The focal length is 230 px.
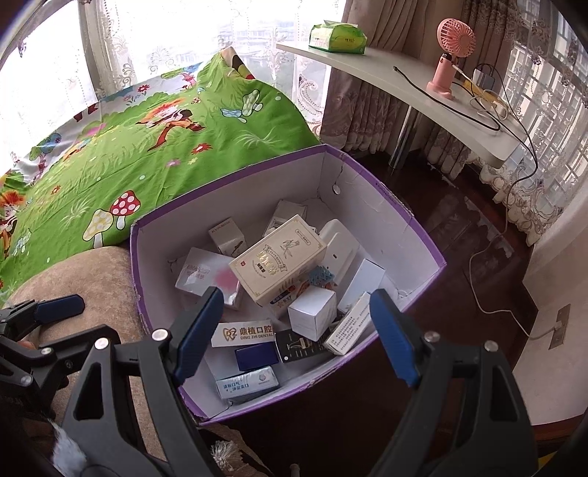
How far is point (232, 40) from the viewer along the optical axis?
1.684 feet

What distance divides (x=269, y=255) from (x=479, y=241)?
58.00 inches

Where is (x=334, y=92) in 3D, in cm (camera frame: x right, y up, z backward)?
(16.4, 59.7, -85.7)

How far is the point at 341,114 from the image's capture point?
94.8 cm

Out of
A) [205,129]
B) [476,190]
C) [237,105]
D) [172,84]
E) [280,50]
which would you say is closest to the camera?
[205,129]

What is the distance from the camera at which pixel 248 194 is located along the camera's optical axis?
315 mm

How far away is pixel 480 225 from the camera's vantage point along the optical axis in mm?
1180

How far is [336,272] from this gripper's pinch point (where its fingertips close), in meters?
0.178

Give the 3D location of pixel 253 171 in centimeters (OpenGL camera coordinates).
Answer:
(-5.8, 7.5, -29.2)

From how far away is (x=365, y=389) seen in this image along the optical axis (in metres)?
0.709

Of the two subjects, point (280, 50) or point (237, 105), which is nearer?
point (237, 105)

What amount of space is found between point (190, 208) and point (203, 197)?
2.2 centimetres

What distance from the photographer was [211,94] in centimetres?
43.8

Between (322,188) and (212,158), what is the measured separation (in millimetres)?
190

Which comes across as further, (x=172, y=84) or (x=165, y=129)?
(x=172, y=84)

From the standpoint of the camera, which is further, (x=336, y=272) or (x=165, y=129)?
(x=165, y=129)

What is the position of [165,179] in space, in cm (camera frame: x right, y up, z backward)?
(-18.9, 6.9, -27.9)

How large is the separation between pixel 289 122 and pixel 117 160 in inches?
13.23

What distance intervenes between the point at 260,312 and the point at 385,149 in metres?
1.227

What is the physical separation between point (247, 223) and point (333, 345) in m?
0.227

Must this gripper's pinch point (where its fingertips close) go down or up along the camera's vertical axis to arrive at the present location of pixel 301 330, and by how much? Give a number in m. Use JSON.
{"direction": "down", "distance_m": 0.074}

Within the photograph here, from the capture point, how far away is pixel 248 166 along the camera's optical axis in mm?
282

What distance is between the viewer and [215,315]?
10.0 centimetres

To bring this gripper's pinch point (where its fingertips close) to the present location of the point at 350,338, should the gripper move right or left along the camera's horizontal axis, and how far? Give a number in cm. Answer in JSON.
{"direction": "right", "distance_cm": 5.2}

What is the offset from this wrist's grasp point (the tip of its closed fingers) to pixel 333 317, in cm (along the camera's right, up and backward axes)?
(4.0, -6.5, -11.1)

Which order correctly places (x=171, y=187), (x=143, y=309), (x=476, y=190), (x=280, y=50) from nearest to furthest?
1. (x=143, y=309)
2. (x=171, y=187)
3. (x=280, y=50)
4. (x=476, y=190)

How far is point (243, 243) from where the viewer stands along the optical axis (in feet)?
1.066
